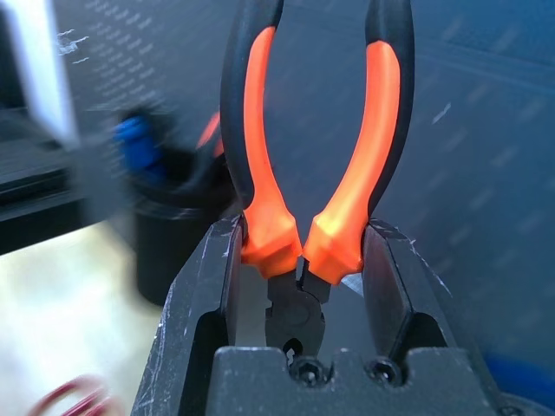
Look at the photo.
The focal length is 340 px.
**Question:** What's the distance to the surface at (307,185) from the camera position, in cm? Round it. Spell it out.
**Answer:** twenty-six centimetres

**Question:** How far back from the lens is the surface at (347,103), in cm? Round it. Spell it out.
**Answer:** twenty-two centimetres

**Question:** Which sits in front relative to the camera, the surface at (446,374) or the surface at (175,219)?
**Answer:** the surface at (446,374)

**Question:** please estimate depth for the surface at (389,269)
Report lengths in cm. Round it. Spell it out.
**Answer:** ten centimetres

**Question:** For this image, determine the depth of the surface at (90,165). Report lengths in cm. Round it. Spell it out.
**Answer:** fifty-seven centimetres

